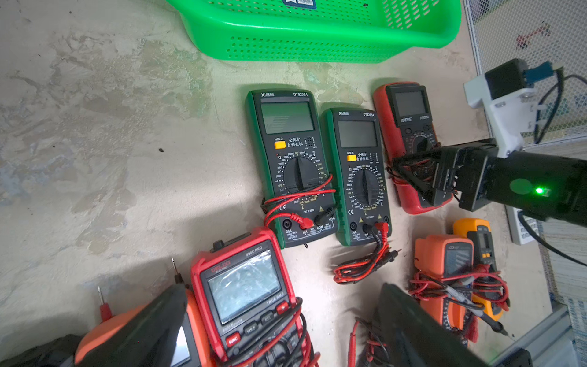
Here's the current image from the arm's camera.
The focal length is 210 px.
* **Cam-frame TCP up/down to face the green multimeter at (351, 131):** up
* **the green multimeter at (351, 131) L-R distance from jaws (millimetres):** 86 to the right
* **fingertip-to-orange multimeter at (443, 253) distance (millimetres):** 278
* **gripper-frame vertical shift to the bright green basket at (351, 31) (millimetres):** 119 up
